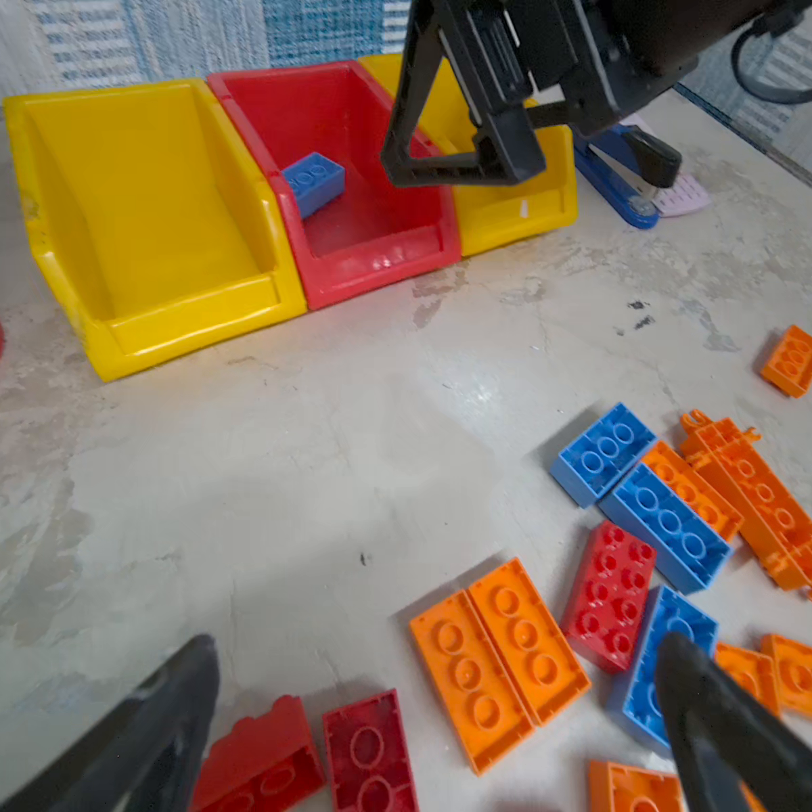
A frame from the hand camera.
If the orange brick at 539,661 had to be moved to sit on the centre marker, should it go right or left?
left
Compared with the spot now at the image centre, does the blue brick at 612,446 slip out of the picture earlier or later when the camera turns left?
earlier
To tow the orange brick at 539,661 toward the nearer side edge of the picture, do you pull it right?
yes
